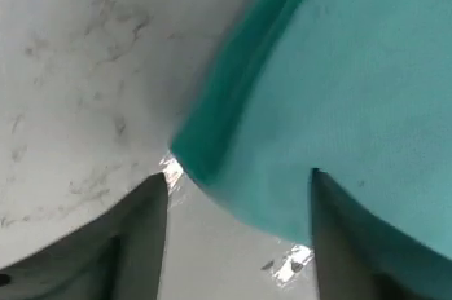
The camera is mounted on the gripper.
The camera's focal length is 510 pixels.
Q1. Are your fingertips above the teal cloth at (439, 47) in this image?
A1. No.

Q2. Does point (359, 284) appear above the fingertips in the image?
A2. No.

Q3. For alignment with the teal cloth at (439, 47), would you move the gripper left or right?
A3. The teal cloth at (439, 47)? right.

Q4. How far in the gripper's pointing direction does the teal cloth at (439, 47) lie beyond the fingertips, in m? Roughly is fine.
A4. I'd say 0.05 m.

